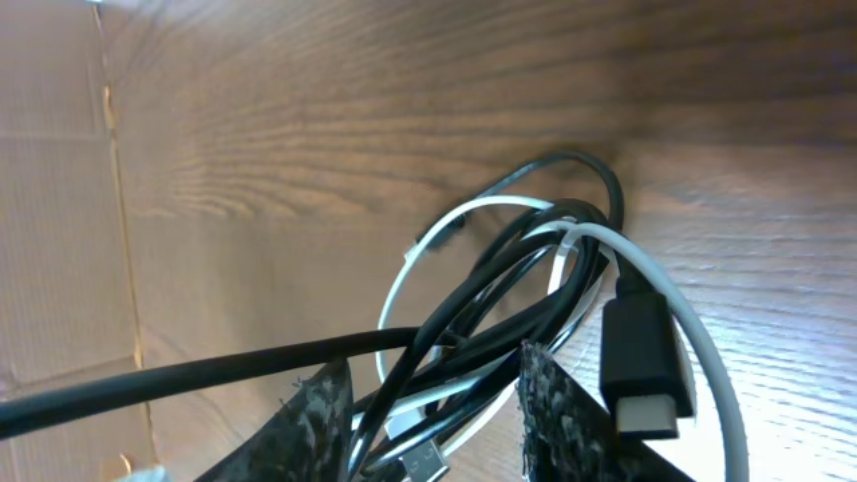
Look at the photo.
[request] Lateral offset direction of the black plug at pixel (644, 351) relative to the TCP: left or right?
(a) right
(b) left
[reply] (a) right
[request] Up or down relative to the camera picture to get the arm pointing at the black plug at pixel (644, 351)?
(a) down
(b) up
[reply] (b) up
